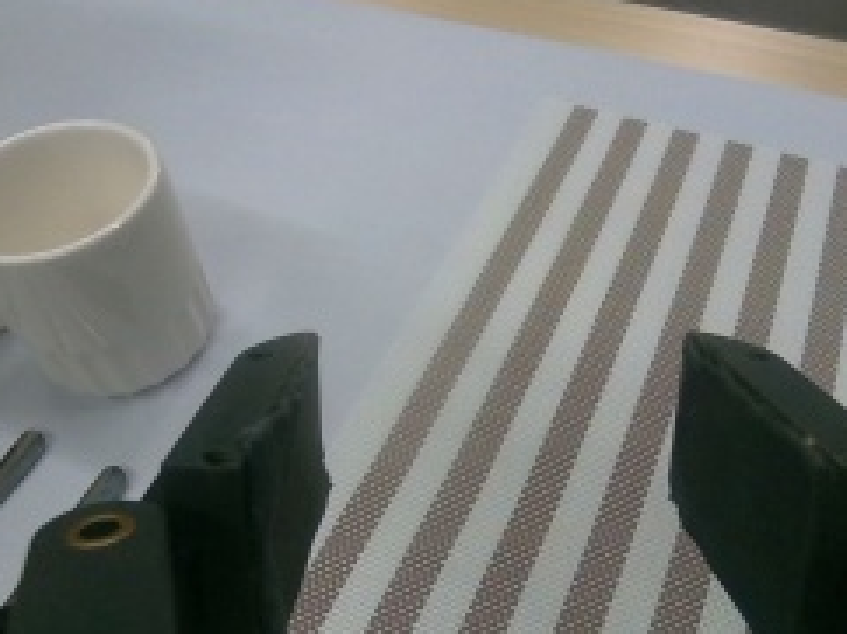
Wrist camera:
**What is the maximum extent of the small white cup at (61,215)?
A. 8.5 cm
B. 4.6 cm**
A

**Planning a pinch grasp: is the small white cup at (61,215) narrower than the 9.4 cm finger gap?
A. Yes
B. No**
A

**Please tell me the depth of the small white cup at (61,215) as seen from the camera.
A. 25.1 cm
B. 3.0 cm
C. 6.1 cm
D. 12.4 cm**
A

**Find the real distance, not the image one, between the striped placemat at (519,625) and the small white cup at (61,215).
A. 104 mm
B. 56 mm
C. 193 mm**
C

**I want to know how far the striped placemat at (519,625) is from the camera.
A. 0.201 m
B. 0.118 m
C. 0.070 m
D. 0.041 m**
A

